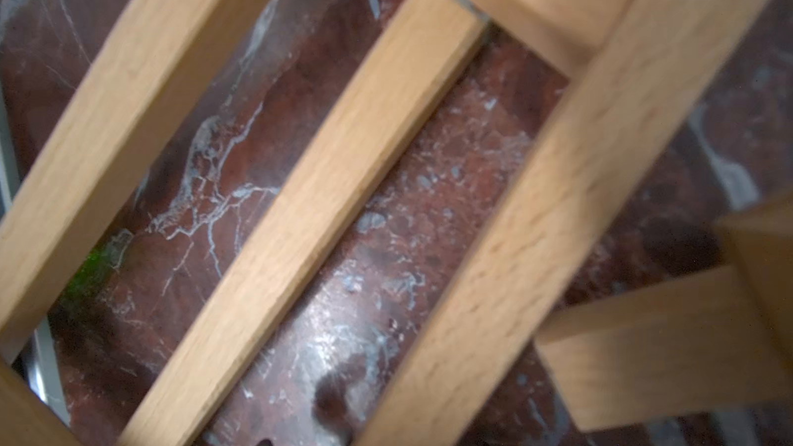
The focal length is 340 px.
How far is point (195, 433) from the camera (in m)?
0.112
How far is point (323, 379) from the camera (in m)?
0.109
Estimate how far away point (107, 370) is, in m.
0.132
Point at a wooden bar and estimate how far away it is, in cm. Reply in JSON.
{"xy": [428, 42], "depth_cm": 8.2}
